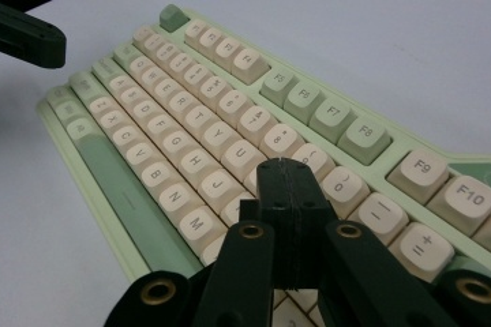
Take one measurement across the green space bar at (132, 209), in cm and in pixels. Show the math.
Physical span: about 1.8 cm
Endpoints: (120, 218), (150, 196)
Span in pixels = sqrt((150 - 120)^2 + (218 - 196)^2) = 37 px
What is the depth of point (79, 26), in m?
0.323
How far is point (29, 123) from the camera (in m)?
0.240
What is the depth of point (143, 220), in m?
0.139
